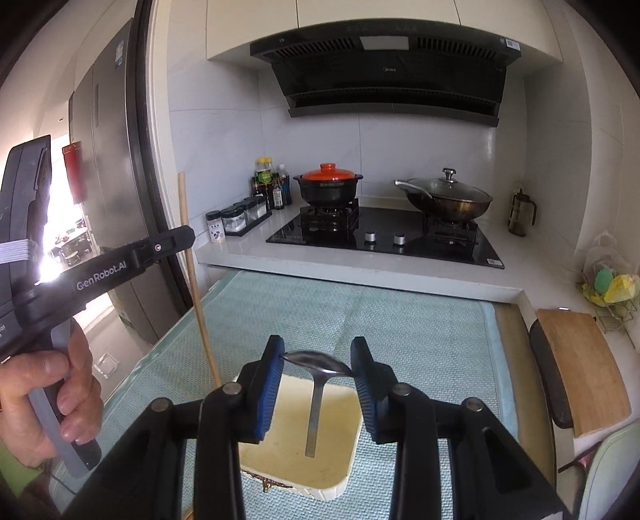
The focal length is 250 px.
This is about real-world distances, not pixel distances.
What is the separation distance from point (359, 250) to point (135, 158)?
2.652 feet

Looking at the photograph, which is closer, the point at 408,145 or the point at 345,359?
the point at 345,359

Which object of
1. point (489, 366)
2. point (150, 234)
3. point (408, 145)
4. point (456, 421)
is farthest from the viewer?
point (408, 145)

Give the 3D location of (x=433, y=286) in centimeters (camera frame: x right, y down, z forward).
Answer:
(29.3, 2.4, 56.9)

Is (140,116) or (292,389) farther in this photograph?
(140,116)

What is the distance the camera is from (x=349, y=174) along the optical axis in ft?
2.63

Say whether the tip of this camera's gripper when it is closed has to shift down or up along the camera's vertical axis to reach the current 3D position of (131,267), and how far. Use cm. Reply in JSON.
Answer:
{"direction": "up", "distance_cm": 4.2}

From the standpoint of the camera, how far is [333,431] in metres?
0.23

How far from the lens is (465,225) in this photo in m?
0.69

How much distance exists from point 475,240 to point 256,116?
3.559 feet

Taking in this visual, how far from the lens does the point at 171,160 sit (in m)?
0.61

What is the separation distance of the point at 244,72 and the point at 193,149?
0.51 meters

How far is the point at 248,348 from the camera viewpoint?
0.49 m

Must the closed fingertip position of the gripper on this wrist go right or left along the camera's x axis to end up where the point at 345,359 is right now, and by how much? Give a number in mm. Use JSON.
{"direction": "right", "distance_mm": 54}

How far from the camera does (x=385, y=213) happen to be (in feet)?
3.20

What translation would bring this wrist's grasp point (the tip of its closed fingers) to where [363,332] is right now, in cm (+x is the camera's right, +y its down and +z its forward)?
(9.9, 8.2, 38.2)

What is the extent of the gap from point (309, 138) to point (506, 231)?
3.202ft

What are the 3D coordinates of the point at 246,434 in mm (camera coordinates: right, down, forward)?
(-21, 49, 62)

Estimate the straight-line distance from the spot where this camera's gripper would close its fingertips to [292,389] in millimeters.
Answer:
182

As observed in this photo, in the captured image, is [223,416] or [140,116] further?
[140,116]

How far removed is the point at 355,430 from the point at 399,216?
870 mm

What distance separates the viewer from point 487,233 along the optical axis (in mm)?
775

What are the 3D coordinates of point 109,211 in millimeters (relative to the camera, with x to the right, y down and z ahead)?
(-1002, -314, 841)

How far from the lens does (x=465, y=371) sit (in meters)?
0.39

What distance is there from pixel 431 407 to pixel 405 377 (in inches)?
15.12

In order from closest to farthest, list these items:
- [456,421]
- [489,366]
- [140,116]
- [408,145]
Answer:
[456,421] → [489,366] → [140,116] → [408,145]

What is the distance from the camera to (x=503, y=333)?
0.44 meters
